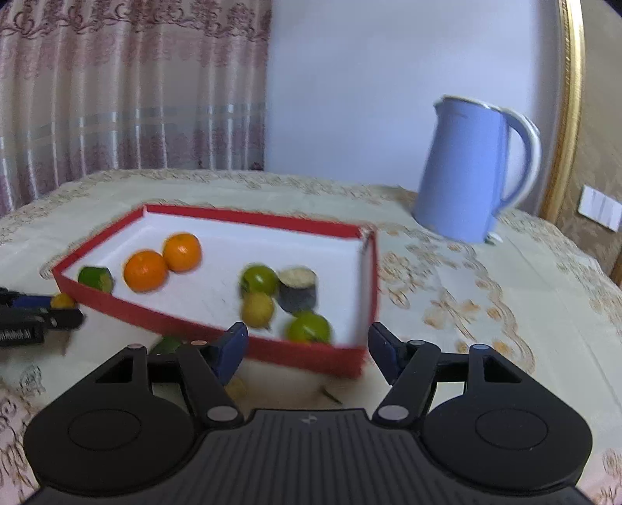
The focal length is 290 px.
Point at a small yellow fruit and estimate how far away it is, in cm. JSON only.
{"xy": [257, 309], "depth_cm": 22.0}
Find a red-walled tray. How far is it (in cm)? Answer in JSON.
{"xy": [303, 352], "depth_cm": 18.2}
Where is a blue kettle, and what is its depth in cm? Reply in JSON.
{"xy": [474, 171], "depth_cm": 38.0}
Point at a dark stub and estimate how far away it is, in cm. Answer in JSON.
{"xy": [298, 288], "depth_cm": 23.4}
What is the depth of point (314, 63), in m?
1.039
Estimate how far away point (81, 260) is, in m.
0.257
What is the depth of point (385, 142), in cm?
104.1
